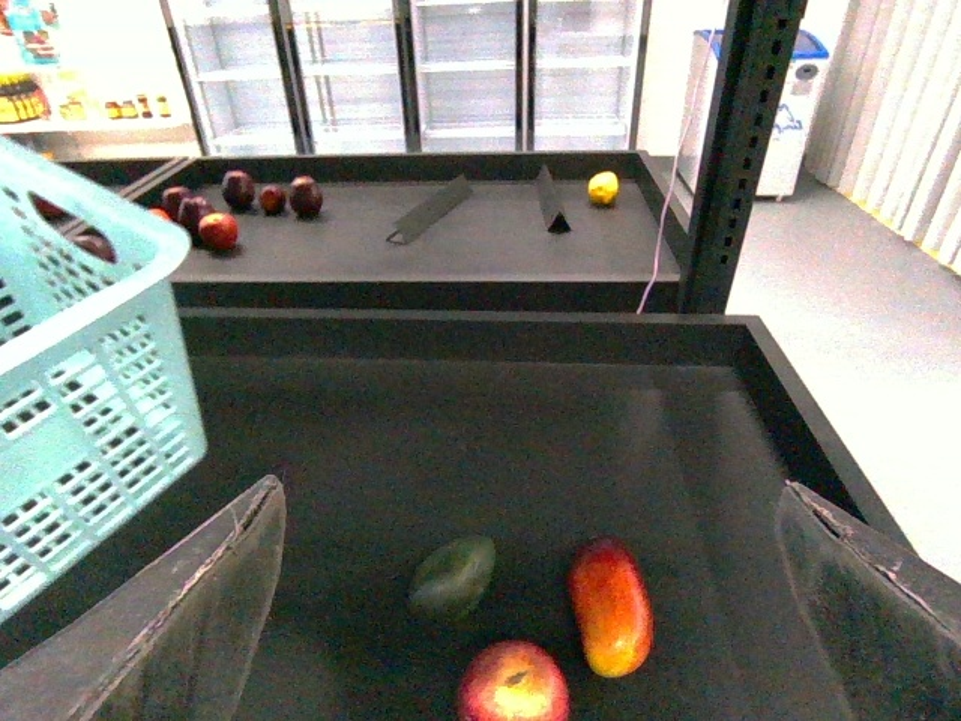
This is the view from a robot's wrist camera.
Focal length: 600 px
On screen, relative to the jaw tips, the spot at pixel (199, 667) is lower.
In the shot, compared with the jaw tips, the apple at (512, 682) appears lower.
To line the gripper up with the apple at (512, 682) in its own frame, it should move 1.4 cm to the right and 33.1 cm down.
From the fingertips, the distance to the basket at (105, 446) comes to 35.7 cm.
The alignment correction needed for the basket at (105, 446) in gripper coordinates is 23.9 cm to the left and 15.5 cm down.
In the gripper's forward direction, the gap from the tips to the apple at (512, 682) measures 17.5 cm.
